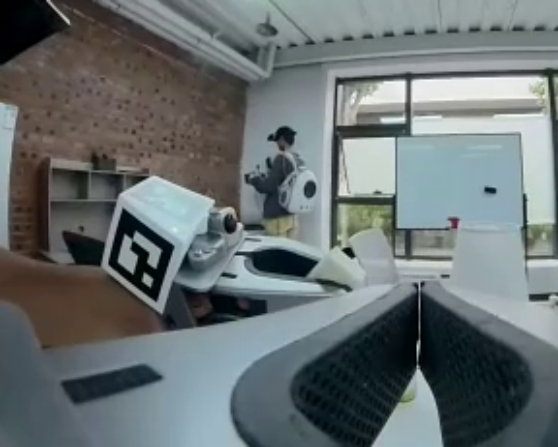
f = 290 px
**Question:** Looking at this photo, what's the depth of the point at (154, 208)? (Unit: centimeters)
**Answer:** 24.5

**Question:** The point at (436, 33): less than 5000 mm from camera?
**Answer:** Yes

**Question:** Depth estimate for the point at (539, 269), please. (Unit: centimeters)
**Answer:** 201.1

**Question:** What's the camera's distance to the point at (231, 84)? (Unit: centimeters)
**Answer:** 353.2

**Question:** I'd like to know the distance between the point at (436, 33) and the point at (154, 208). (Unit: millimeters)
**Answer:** 3270

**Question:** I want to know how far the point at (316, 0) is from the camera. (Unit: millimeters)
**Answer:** 2228

